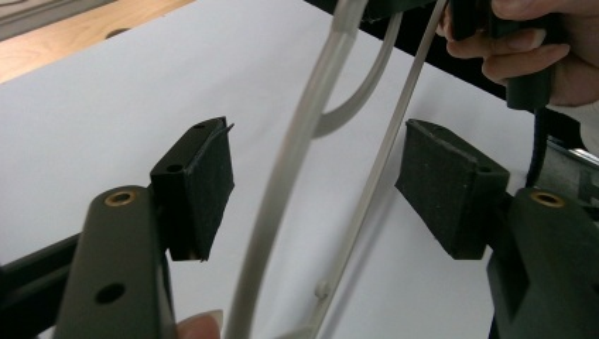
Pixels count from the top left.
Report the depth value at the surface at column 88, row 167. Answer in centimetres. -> 27.2 centimetres from the camera.
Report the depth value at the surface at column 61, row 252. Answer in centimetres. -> 7.2 centimetres from the camera.
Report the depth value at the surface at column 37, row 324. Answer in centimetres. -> 6.5 centimetres from the camera.
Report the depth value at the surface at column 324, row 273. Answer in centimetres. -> 25.0 centimetres from the camera.
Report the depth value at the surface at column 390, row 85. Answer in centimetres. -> 41.3 centimetres from the camera.
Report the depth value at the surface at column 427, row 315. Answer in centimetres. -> 24.3 centimetres from the camera.
